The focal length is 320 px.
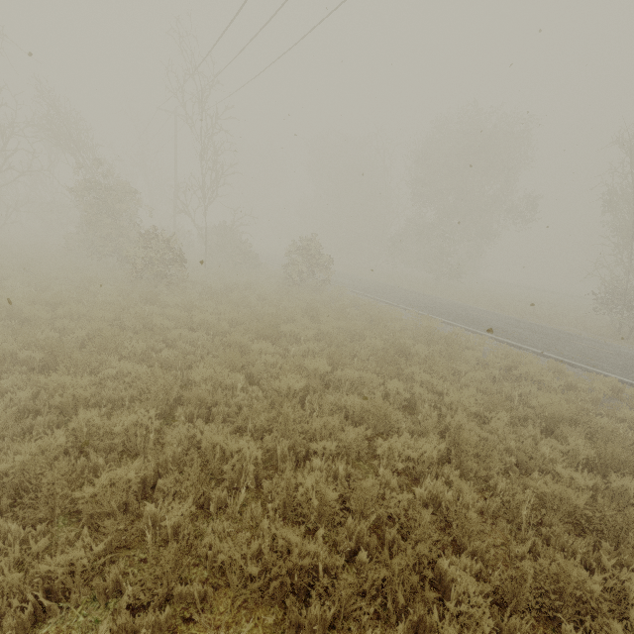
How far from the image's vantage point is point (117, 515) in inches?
130

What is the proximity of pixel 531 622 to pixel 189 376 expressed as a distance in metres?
6.20

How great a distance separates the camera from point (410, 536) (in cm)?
378

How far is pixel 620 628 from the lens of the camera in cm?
269

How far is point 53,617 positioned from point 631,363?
671 inches

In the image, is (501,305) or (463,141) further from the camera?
(463,141)

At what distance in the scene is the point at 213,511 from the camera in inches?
146

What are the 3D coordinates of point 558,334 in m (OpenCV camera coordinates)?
(11.86, 0.85, 15.59)

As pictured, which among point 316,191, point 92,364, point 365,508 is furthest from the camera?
point 316,191

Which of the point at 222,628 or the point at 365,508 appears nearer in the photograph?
the point at 222,628

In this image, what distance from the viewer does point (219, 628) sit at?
2.70 meters

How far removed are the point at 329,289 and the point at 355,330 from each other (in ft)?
32.5

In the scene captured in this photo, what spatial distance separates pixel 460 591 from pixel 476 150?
31049 millimetres

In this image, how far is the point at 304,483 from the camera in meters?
3.88

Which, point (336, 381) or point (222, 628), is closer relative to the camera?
point (222, 628)

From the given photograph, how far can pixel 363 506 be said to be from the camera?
3.99m

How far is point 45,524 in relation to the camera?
3273 mm

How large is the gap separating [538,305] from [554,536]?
82.9ft

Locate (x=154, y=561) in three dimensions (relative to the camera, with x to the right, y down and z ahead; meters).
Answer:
(-1.39, 2.08, 2.70)

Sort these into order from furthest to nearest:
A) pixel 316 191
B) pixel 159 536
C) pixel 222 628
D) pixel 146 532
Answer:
pixel 316 191, pixel 159 536, pixel 146 532, pixel 222 628

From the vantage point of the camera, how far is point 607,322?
22234 millimetres
